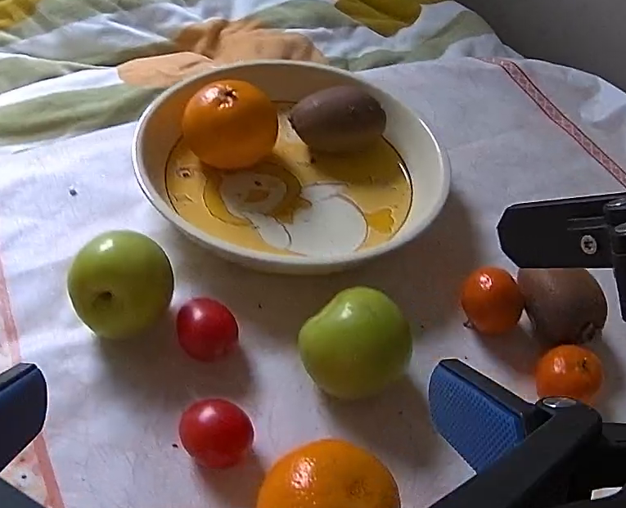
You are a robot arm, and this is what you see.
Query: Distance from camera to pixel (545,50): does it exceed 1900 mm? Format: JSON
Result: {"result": false}
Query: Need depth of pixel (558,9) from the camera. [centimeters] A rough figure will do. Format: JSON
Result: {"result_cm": 100}
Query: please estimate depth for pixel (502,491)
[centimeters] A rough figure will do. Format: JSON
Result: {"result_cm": 8}
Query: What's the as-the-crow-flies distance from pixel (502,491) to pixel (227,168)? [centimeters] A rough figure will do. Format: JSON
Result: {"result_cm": 32}
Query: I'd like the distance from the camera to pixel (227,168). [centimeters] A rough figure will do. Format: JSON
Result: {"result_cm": 38}
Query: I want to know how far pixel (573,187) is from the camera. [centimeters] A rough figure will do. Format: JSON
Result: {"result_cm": 44}
